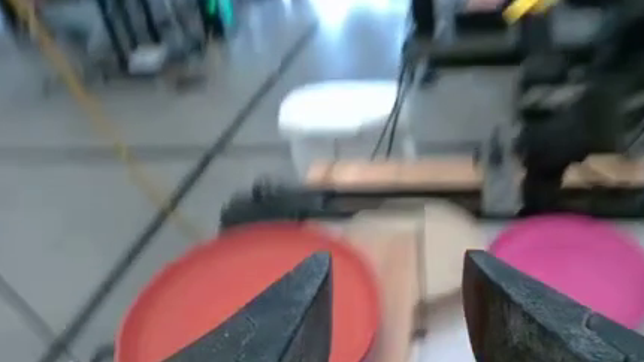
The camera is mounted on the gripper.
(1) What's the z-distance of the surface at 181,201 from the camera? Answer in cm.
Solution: It's 250.0 cm away.
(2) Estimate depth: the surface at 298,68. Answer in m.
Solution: Approximately 3.751 m.
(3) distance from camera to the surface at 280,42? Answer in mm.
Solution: 4304 mm.
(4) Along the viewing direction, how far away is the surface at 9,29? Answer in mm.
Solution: 5584 mm.
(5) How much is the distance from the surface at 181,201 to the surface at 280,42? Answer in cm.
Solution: Around 225.5 cm, point to point.
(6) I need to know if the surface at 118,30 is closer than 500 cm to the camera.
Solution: yes
